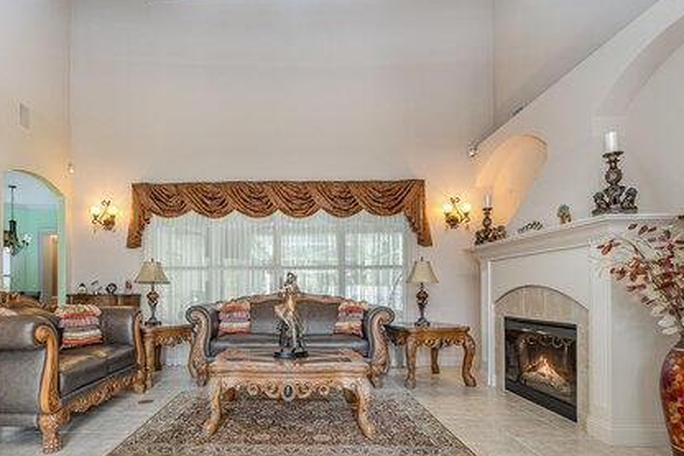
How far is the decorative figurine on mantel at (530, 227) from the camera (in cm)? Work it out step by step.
Edges: (517, 229), (543, 224)
True size ≈ 24.2 cm
Size in pixels = √((543 − 517)² + (229 − 224)²) = 26 px
Focal length ≈ 420 px
Depth = focal length × true size / size in pixels = 420 × 24.2 / 26 = 390.9 cm
